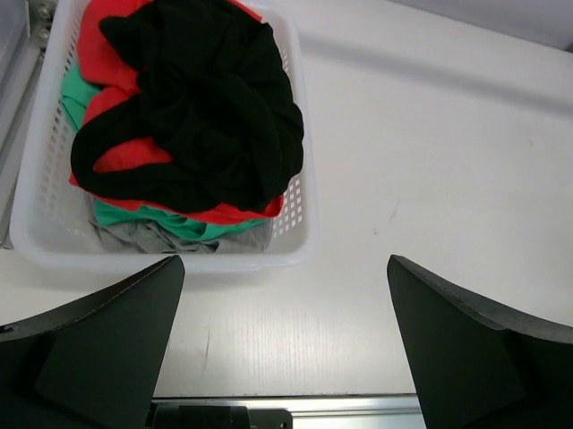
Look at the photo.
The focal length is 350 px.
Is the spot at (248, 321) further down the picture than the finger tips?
Yes.
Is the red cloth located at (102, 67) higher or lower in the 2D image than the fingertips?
In the 2D image, the red cloth located at (102, 67) appears higher than the fingertips.
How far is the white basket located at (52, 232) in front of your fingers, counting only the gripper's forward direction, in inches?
About 3.7 inches.
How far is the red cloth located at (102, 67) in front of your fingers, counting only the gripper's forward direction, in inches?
About 9.5 inches.
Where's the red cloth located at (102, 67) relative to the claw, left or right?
I'm going with left.
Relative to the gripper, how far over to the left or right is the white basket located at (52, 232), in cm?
Close to 19.7 centimeters to the left.
